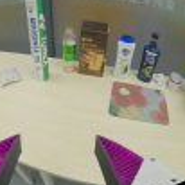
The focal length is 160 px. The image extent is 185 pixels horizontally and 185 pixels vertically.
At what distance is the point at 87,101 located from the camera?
614 mm

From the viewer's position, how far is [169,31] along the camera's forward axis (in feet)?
2.442

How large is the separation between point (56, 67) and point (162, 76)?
54.7cm

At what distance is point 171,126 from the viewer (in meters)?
0.548

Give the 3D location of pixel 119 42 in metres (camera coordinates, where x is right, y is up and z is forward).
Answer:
(0.121, 0.208, 0.640)

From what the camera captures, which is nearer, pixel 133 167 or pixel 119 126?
pixel 133 167

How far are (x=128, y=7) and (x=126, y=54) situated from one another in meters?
0.266

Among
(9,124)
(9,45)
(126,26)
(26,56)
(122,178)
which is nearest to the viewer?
(122,178)

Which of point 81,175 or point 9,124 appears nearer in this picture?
point 81,175

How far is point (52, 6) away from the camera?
74.6 cm

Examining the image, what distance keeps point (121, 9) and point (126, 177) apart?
793 mm

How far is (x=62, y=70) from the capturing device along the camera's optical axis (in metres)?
0.759

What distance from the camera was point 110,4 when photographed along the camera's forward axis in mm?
709

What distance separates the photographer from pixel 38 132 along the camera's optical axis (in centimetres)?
48.0

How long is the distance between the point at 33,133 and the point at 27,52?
2.232 ft

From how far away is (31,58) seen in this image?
83.3cm

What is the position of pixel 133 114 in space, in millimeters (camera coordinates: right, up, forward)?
(160, -83, 583)

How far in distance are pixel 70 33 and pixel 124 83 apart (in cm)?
33.1

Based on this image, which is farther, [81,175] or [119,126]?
[119,126]

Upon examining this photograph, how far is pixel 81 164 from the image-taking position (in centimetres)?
41.8

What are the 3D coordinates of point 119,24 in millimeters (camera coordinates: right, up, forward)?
(157, 353, 773)

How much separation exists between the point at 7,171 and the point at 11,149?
0.022 meters

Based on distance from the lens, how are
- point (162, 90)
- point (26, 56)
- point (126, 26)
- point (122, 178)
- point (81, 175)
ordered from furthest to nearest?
point (26, 56) → point (126, 26) → point (162, 90) → point (81, 175) → point (122, 178)
